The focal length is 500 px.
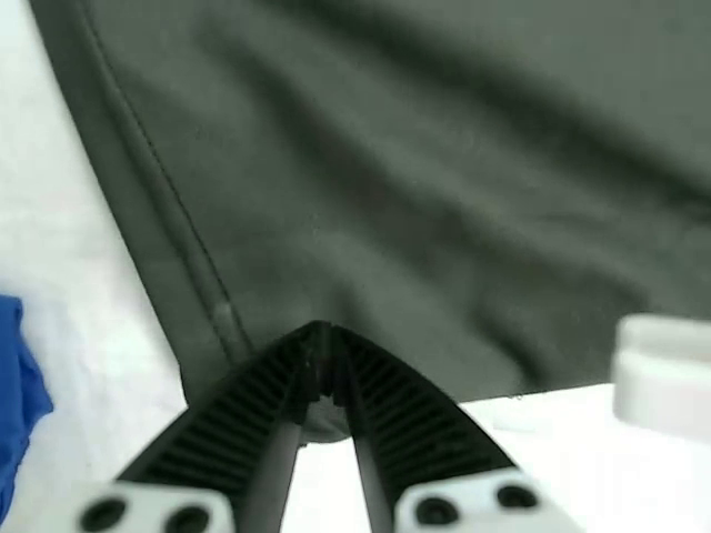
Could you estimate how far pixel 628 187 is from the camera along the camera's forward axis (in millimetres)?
139

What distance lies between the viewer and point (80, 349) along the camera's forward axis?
162mm

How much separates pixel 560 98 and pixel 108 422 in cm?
17.2

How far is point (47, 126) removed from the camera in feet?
0.457

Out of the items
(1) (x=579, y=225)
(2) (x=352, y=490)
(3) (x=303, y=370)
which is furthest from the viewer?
(2) (x=352, y=490)

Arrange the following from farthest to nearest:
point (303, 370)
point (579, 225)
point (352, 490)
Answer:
point (352, 490) > point (579, 225) > point (303, 370)

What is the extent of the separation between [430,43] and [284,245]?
0.065 metres

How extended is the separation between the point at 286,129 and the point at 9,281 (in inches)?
3.88

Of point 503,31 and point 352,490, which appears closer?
point 503,31

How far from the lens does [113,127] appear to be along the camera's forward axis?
0.444 feet

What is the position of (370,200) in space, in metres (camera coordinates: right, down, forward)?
(0.004, -0.018, 0.140)

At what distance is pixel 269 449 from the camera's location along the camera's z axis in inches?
3.44

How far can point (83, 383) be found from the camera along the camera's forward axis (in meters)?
0.166

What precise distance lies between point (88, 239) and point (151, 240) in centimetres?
2.4

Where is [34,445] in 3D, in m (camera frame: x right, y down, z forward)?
(-0.111, 0.062, 0.174)

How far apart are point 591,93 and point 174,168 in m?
0.112

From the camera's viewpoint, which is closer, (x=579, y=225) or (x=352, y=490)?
(x=579, y=225)

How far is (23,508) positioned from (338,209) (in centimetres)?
16.2

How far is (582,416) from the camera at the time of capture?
0.544 feet

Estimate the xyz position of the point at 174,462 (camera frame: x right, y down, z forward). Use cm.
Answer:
(-2.9, 3.2, 8.2)

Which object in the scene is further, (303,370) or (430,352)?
(430,352)

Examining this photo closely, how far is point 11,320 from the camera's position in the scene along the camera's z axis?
5.83 inches

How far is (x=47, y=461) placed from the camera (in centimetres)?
17.6
